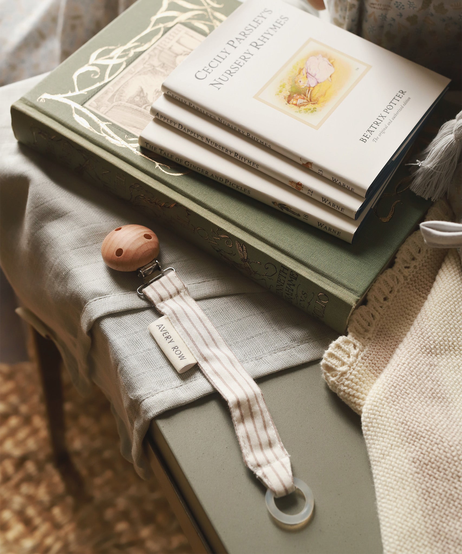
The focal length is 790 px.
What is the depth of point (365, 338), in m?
0.453
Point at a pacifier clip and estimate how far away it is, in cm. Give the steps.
Position in the image: (212, 362)
Endpoints: (119, 227), (309, 517)
Size in the image = √((309 − 119)² + (517 − 227)²) = 347 px
Real size ≈ 20.0 cm
Distance = focal length × real size / size in the image = 790 × 20.0 / 347 = 45.5 cm
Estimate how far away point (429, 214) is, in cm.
48.3
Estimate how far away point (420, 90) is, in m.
0.493
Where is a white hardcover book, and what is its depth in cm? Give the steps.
Position in the image: (247, 180)
Endpoints: (142, 132), (357, 227)
Size in the image = √((357 − 142)² + (227 − 132)²) = 235 px
Real size ≈ 14.2 cm
Distance = focal length × real size / size in the image = 790 × 14.2 / 235 = 47.7 cm
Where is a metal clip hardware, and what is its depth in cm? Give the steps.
Position in the image: (147, 272)
Endpoints: (136, 289), (160, 266)
Size in the image = √((160 − 136)² + (289 − 266)²) = 33 px
Real size ≈ 2.0 cm
Distance = focal length × real size / size in the image = 790 × 2.0 / 33 = 47.9 cm
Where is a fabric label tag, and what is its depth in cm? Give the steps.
Position in the image: (172, 344)
Endpoints: (156, 320), (189, 369)
Size in the image = √((189 − 156)² + (369 − 320)²) = 59 px
Real size ≈ 3.4 cm
Distance = focal length × real size / size in the image = 790 × 3.4 / 59 = 45.5 cm
